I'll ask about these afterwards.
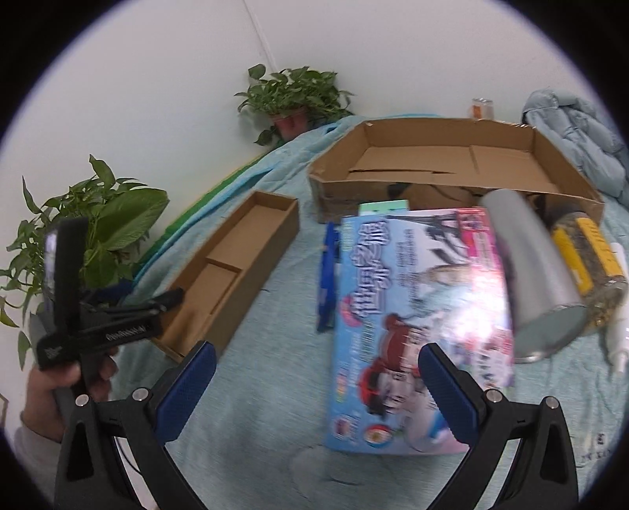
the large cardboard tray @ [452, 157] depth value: 38.4 centimeters
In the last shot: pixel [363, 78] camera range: 73.6 centimeters
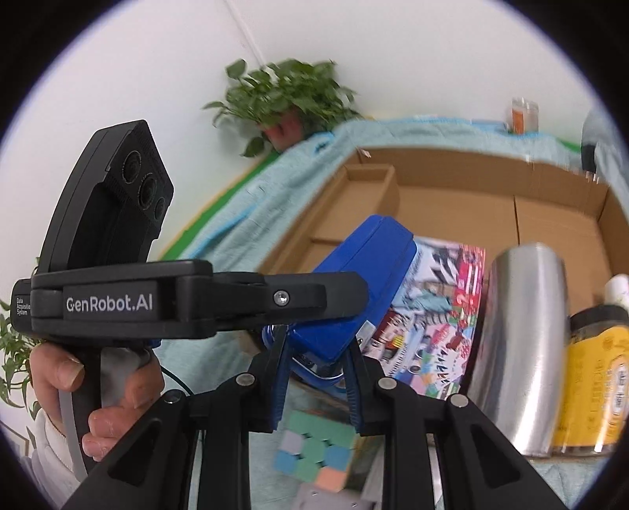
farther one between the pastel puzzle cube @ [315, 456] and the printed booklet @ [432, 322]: The printed booklet
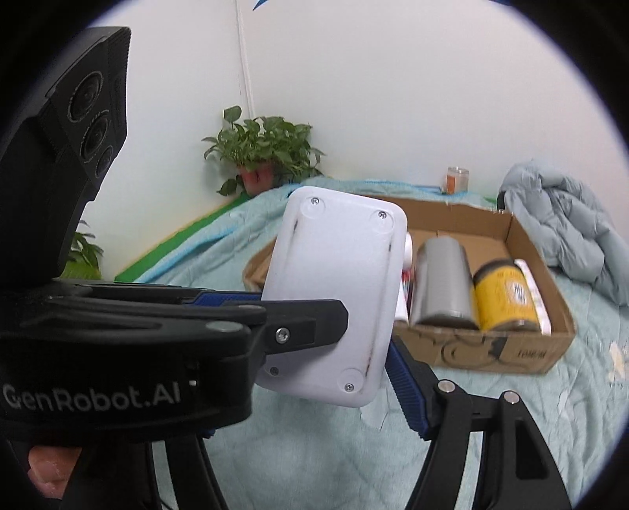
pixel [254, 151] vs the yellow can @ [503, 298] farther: Pixel [254, 151]
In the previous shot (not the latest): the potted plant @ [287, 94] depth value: 55.1 centimeters
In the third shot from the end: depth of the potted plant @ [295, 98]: 69.4 centimeters
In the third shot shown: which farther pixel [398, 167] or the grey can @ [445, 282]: Pixel [398, 167]
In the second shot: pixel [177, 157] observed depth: 61.8 centimeters
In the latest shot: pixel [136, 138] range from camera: 53.6 centimeters
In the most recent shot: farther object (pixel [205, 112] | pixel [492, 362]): Pixel [205, 112]
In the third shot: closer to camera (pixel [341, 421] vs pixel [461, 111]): Pixel [341, 421]
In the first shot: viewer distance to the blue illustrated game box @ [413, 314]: 13.5 centimeters
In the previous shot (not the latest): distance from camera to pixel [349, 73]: 60.9 centimeters
